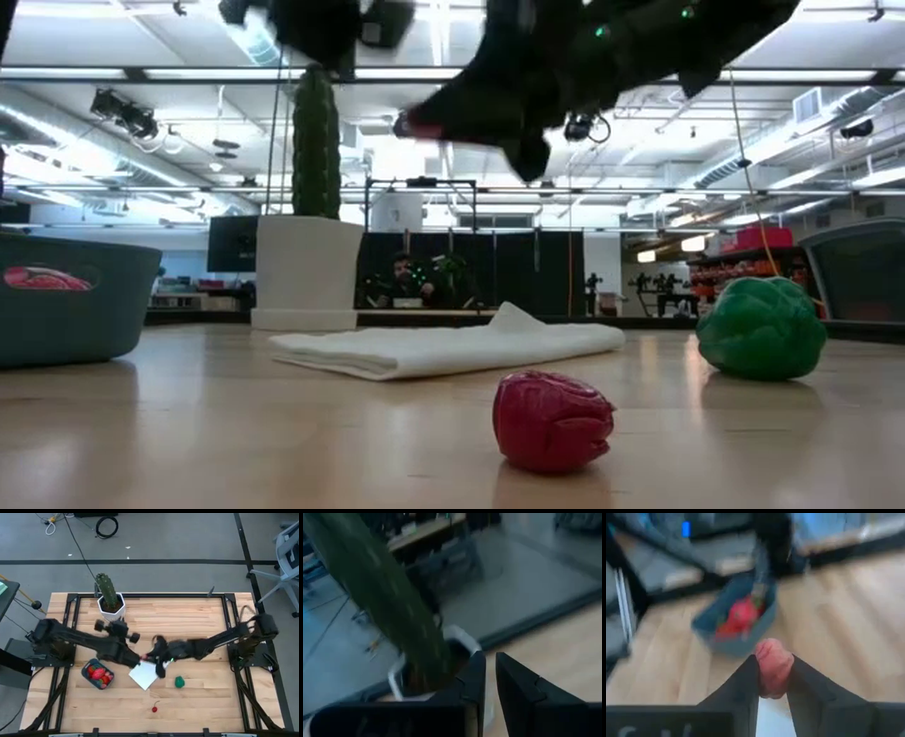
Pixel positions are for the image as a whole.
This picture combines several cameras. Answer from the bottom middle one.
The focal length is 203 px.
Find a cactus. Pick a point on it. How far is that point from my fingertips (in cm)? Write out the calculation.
Where the fingertips would meet: pixel (489, 661), depth ≈ 11.0 cm
Cactus: pixel (376, 594), depth ≈ 20.0 cm
Forward = object depth − fingertip depth = 20.0 − 11.0 = 9.0 cm
Right of the fingertips ≈ -10.4 cm
Down from the fingertips ≈ -5.1 cm
Straight-line distance = √(forward² + right² + down²) = √(9.0² + (-10.4)² + (-5.1)²) = 14.7 cm
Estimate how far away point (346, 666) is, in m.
2.21
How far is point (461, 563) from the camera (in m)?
2.79
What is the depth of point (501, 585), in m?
2.38
